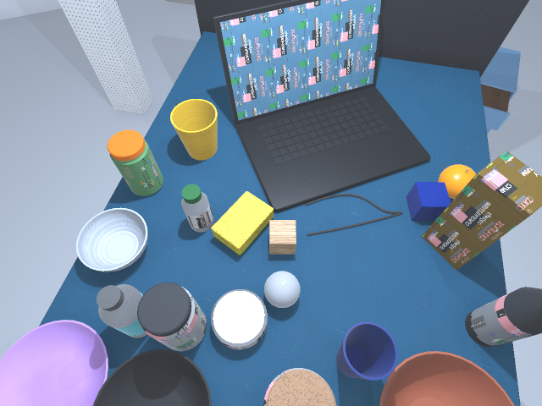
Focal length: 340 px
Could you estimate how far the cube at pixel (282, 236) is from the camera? The estimated depth of the cube at pixel (282, 236) from the camera is 57.1 cm.
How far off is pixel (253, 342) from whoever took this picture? The z-distance from the camera to pixel (253, 342) is 50.5 cm.
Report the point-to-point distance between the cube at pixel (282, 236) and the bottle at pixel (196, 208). The distance from the cube at pixel (282, 236) to the bottle at pixel (196, 208) is 14.8 cm.
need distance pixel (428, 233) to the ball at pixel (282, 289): A straight line from pixel (428, 233) to the ball at pixel (282, 289) would be 28.3 cm long.
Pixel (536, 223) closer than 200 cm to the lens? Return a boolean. True
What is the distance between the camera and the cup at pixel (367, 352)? Along the camera's viewing axis, the cup at pixel (367, 352) is 50.2 cm out.
